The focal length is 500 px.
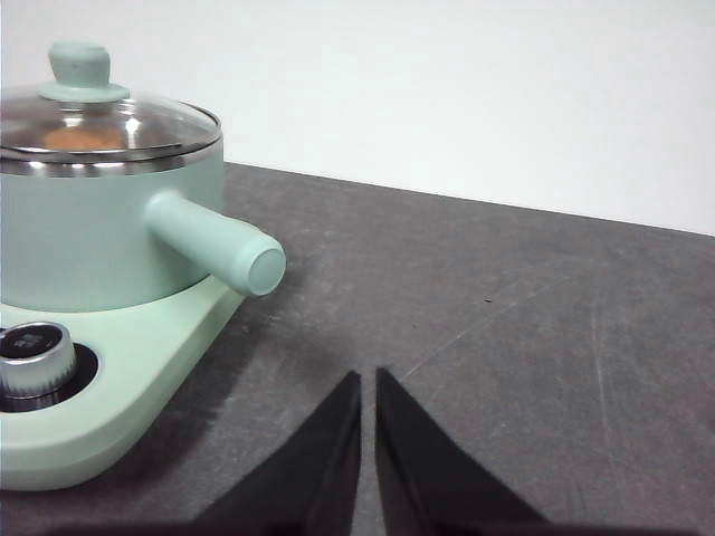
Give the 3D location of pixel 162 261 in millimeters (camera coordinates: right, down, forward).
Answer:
(-120, -3, 298)

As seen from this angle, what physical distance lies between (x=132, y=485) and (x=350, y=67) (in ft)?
1.892

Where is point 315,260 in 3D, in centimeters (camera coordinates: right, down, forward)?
(-5.1, -0.6, 50.7)

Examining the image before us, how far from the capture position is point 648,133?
26.14 inches

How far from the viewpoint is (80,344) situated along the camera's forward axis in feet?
0.868

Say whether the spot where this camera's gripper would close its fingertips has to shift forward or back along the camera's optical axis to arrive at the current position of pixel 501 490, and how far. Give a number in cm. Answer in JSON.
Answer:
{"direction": "back", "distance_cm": 5.0}

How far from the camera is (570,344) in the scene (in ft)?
1.392

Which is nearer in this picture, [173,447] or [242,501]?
[242,501]

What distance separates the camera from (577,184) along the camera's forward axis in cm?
70.5

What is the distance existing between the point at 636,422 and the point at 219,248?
298mm

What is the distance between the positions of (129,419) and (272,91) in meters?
0.573

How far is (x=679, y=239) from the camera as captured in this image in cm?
69.3

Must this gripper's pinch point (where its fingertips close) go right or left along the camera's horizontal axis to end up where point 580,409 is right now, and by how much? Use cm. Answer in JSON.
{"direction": "right", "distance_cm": 14.8}

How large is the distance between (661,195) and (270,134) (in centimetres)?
55.7

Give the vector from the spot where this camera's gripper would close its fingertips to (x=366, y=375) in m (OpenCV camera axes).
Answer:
(-0.001, 0.048, 0.234)

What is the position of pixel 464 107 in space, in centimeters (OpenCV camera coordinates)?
(13.2, -21.5, 68.2)

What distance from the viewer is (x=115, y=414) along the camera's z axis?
0.227 meters

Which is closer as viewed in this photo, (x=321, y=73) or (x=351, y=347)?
(x=351, y=347)

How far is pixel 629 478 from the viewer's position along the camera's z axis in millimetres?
301

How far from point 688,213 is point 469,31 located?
15.49 inches

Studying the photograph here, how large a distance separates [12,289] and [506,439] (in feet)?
0.993

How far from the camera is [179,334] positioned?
282 millimetres

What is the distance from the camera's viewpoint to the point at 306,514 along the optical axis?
68 mm

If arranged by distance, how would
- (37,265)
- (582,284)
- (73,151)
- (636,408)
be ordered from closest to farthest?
1. (73,151)
2. (37,265)
3. (636,408)
4. (582,284)

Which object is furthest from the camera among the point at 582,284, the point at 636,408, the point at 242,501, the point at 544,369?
the point at 582,284

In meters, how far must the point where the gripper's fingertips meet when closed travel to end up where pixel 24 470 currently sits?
0.177

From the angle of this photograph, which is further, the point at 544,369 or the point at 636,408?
the point at 544,369
